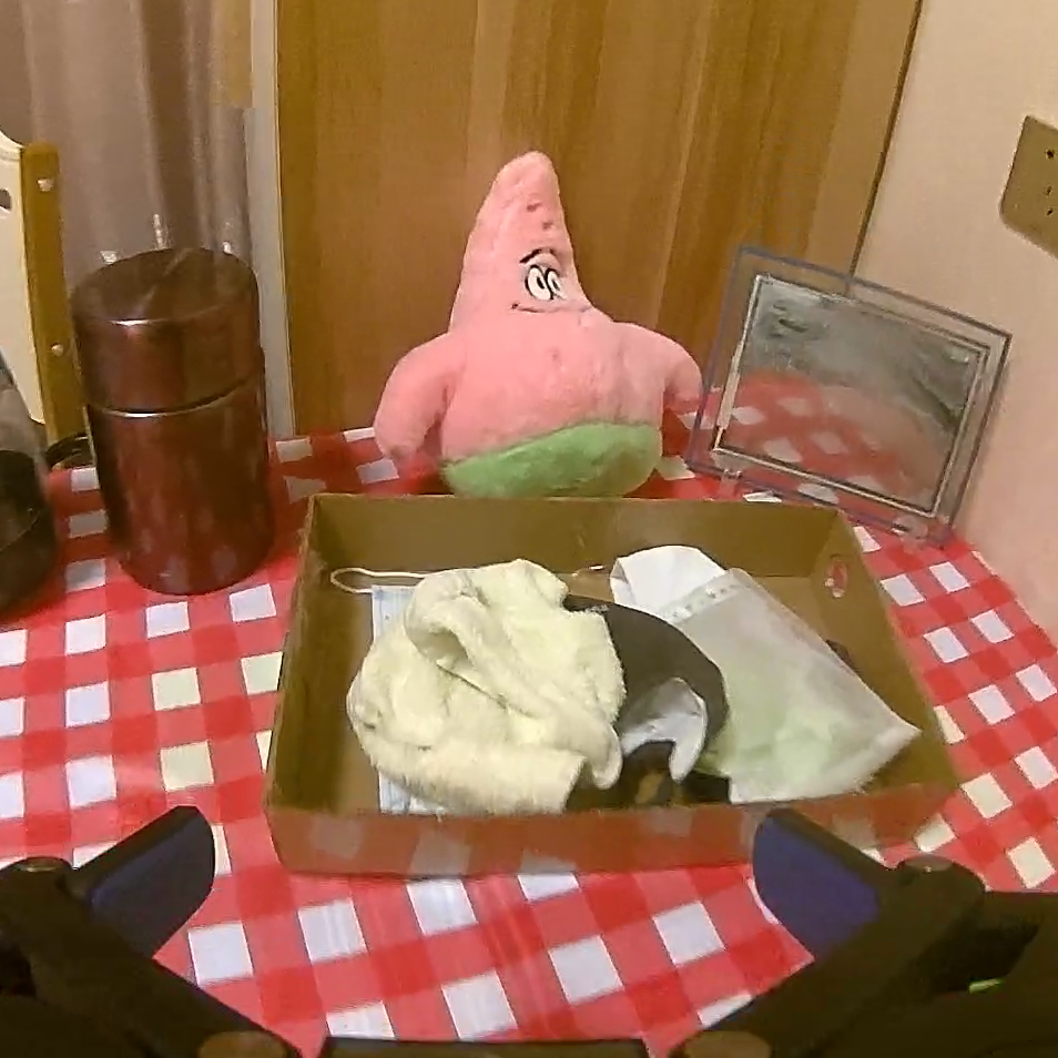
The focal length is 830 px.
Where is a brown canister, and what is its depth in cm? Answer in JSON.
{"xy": [175, 424], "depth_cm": 42.2}
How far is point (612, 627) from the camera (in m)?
0.419
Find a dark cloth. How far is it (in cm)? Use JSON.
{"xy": [674, 668], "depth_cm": 38.5}
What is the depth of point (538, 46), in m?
0.455
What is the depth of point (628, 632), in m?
0.414
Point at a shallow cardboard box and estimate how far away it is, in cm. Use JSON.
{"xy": [597, 845], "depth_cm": 36.4}
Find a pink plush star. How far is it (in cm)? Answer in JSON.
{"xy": [541, 357], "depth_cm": 48.5}
